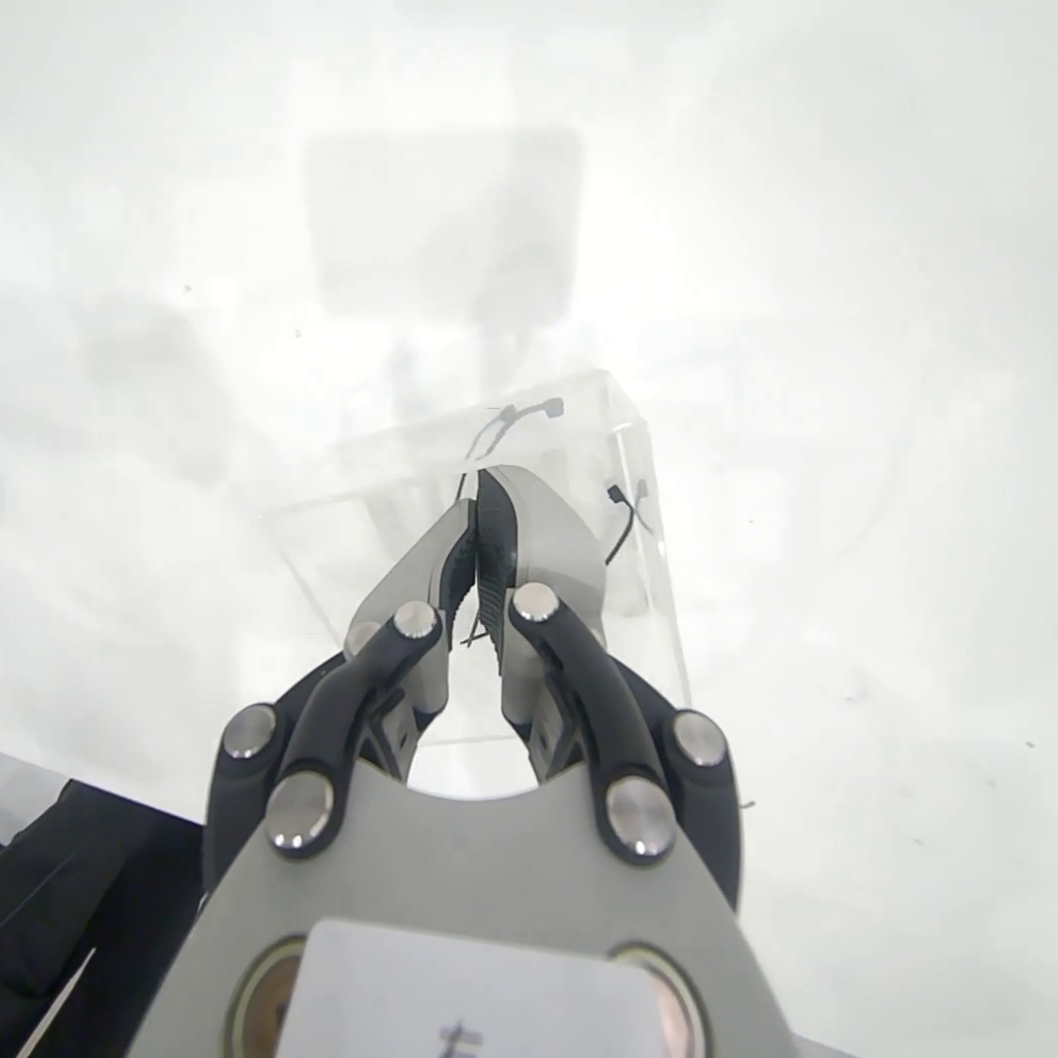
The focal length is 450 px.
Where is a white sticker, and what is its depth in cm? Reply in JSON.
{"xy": [376, 990], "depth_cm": 4.6}
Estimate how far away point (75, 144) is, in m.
0.114
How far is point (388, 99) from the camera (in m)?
0.102
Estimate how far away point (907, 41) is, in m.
0.087
